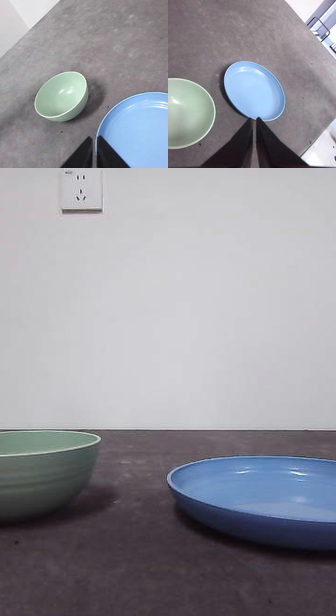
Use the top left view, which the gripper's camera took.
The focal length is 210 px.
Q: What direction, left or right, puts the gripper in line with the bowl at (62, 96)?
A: It's left for the bowl at (62, 96).
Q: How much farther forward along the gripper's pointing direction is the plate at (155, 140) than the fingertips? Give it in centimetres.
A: 22.7 cm forward.
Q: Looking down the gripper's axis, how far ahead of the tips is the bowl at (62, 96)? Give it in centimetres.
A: 41.2 cm.
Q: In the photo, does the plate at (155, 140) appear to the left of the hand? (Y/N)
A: N
